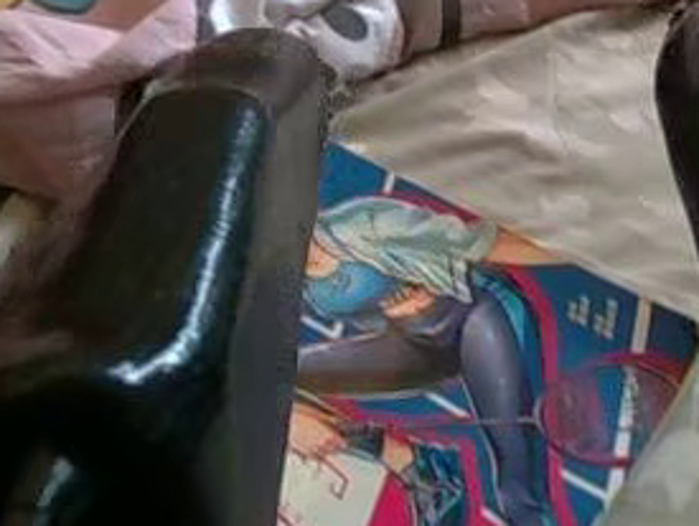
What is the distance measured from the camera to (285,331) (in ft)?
0.27

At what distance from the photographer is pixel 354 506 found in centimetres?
34.1

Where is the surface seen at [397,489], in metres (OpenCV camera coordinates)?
(0.016, 0.074, 0.343)

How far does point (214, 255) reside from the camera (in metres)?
0.07

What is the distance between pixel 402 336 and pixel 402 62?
0.17 m

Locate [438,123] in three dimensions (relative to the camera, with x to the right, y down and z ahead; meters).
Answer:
(0.041, -0.065, 0.467)

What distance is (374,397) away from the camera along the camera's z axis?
0.37m

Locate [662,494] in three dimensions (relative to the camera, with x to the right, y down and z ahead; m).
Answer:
(0.106, 0.079, 0.343)

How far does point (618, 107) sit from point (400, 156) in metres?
0.11

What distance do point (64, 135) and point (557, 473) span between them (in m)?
0.23

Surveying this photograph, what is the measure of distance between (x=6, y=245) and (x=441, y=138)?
7.34 inches

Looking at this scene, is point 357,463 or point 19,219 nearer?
point 357,463

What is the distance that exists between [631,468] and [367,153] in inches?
7.37

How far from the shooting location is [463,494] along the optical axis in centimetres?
34.0

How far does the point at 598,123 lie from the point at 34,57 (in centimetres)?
24.5

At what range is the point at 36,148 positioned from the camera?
409mm

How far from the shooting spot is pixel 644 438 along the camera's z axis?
347 millimetres

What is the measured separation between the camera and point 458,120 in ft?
1.53

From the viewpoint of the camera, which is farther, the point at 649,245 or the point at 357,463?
the point at 649,245

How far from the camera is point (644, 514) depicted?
33.8 centimetres
